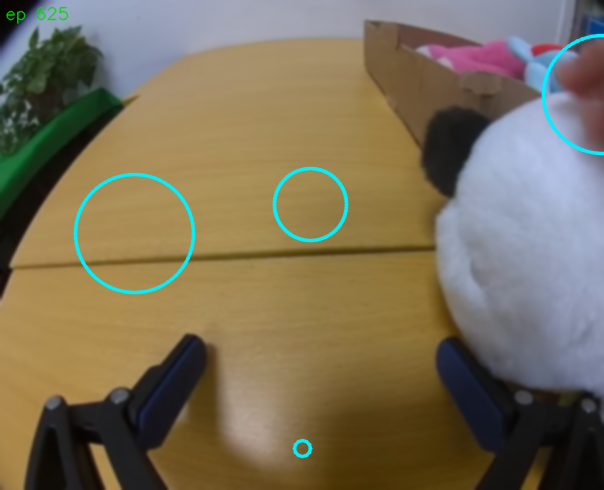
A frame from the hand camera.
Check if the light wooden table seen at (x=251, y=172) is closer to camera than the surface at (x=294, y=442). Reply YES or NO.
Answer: NO
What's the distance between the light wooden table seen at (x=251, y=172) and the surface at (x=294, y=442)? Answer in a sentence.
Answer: Between the light wooden table seen at (x=251, y=172) and the surface at (x=294, y=442), the distance is 16.0 centimeters.
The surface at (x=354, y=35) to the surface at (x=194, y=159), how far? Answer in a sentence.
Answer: Measured in 3D, the distance from the surface at (x=354, y=35) to the surface at (x=194, y=159) is 52.5 centimeters.
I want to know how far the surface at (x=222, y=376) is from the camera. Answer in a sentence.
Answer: The surface at (x=222, y=376) lies at roughly 10.2 centimeters from the camera.
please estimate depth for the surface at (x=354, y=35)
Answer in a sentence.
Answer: The surface at (x=354, y=35) has a depth from the camera of 47.1 centimeters.
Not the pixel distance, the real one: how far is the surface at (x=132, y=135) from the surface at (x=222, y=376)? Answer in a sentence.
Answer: The direct distance between the surface at (x=132, y=135) and the surface at (x=222, y=376) works out to 27.5 centimeters.
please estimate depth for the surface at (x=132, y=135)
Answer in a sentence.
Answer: The range from the camera to the surface at (x=132, y=135) is 24.4 centimeters.
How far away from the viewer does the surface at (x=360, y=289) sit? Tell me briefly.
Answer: The surface at (x=360, y=289) sits 12.5 centimeters from the camera.
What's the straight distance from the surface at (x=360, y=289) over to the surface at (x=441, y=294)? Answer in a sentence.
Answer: The distance from the surface at (x=360, y=289) to the surface at (x=441, y=294) is 4.1 centimeters.
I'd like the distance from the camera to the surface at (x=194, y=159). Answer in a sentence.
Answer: The estimated depth of the surface at (x=194, y=159) from the camera is 19.6 centimeters.
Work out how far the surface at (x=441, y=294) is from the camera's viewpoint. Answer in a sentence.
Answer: The estimated depth of the surface at (x=441, y=294) from the camera is 12.0 centimeters.
